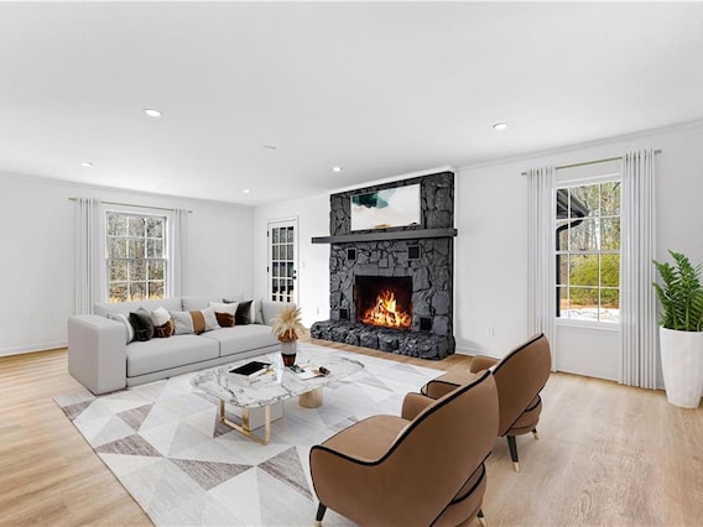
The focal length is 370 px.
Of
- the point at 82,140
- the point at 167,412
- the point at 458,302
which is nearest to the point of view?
the point at 167,412

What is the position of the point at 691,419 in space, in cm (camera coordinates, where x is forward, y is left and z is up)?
(296, -278, -128)

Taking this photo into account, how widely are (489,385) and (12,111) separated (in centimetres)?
420

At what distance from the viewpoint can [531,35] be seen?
211 cm

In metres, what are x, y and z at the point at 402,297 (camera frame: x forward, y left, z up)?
(5.77, -0.81, -0.53)

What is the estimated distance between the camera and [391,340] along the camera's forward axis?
519 cm

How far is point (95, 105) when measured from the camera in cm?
303

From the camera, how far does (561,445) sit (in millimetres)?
2591

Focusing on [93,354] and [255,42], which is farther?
[93,354]

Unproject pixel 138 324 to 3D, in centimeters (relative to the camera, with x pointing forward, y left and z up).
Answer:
(418, 240, -69)

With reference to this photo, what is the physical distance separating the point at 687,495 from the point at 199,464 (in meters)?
2.89

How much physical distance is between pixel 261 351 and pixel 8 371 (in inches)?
116

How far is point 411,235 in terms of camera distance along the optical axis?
528 cm

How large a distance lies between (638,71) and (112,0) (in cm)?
324

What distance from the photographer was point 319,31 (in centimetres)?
209

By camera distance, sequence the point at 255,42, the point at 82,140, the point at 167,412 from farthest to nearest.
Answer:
the point at 82,140 > the point at 167,412 > the point at 255,42

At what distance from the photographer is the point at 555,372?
14.0ft

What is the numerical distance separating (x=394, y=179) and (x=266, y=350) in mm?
3116

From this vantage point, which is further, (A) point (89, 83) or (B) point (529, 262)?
(B) point (529, 262)

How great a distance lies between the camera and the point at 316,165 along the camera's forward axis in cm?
491

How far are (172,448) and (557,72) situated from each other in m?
3.74

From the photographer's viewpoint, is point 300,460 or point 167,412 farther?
point 167,412

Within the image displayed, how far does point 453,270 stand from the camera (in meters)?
5.18
